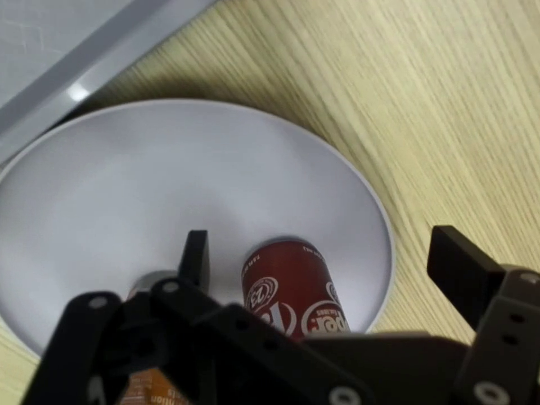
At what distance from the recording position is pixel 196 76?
0.208m

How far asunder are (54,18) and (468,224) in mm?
268

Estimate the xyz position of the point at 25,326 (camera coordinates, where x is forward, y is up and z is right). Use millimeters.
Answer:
(276, -87, -171)

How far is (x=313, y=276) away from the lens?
0.238 meters

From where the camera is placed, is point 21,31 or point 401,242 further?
point 401,242

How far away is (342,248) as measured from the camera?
274mm

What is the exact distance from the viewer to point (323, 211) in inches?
10.11

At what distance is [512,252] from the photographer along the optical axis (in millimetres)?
300

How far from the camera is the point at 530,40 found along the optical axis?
21.7 centimetres

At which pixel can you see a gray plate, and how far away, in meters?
(183,169), 0.233 meters

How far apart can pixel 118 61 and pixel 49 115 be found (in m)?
0.045

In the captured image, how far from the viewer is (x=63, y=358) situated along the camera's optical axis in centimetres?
8.7

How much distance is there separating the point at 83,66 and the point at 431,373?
0.183 metres

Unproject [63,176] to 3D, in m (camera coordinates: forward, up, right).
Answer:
(0.225, 0.015, -0.116)

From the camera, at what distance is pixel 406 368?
0.090 m

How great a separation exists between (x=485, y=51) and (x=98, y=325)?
0.220m

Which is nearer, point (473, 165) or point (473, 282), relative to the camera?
point (473, 282)

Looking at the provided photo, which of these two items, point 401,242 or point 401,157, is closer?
point 401,157
